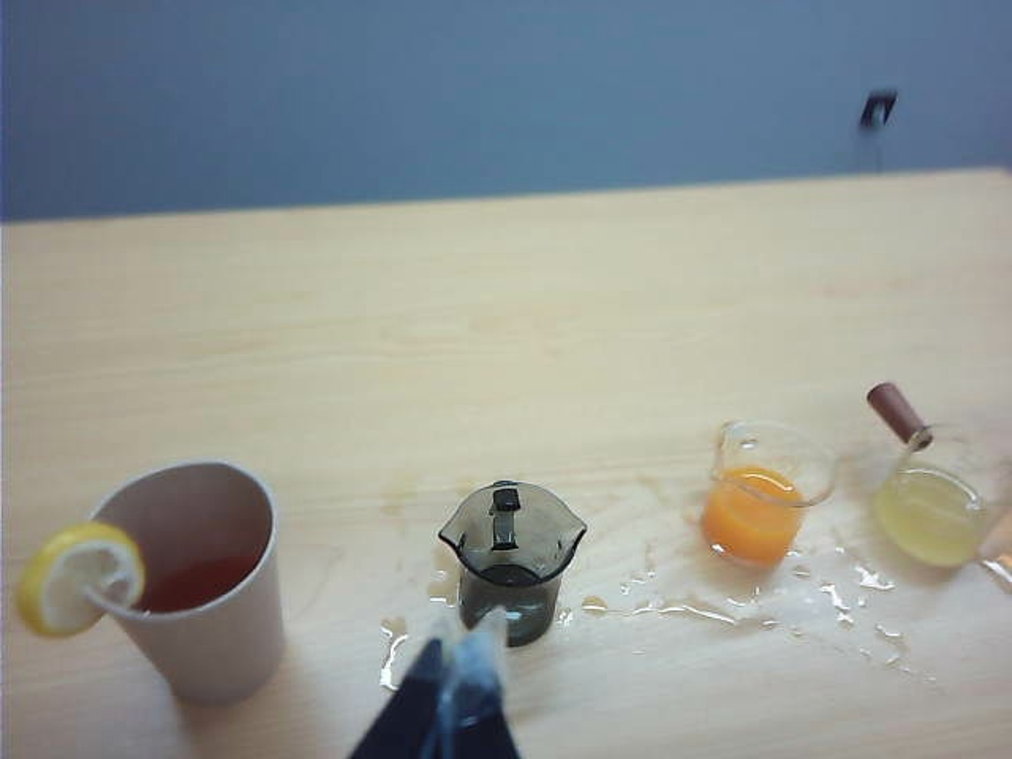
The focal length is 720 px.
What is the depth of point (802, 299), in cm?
60.2
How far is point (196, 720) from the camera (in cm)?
32.0
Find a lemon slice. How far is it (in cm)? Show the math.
Position in the image: (78, 577)
Endpoints: (54, 536), (99, 617)
Size in the image = √((99 - 54)² + (617 - 536)²) = 93 px
Physical size ≈ 3.4 cm
Distance = focal length · physical size / size in the image = 720 · 3.4 / 93 = 26.3 cm
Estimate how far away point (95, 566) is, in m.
0.265
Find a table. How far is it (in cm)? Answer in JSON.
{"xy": [476, 350], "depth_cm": 52.4}
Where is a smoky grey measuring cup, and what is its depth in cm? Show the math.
Position in the image: (509, 557)
Endpoints: (481, 617), (529, 484)
Size in the image = √((529 - 481)² + (617 - 484)²) = 141 px
Physical size ≈ 7.1 cm
Distance = focal length · physical size / size in the image = 720 · 7.1 / 141 = 36.3 cm
